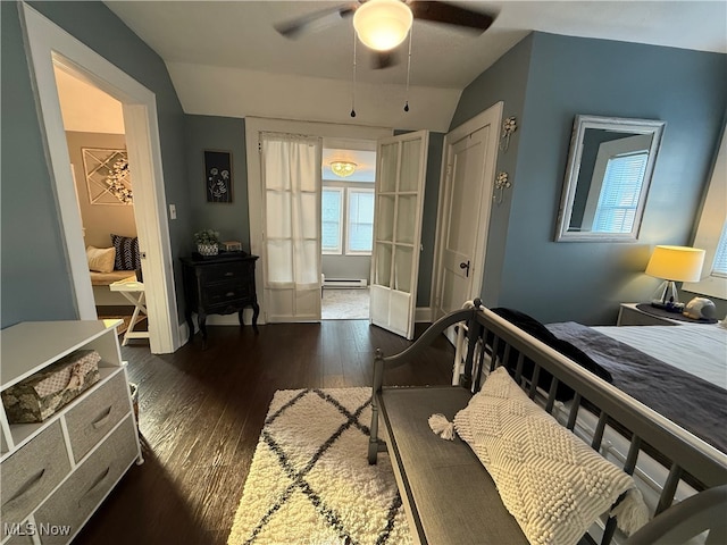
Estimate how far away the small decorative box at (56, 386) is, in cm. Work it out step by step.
Opposite edges: (6, 413), (100, 360)
True size ≈ 39.6 cm
Apparent size = sqrt((100 - 6)^2 + (413 - 360)^2) = 108 px
Focal length ≈ 290 px
Distance = focal length * true size / apparent size = 290 * 39.6 / 108 = 106.3 cm
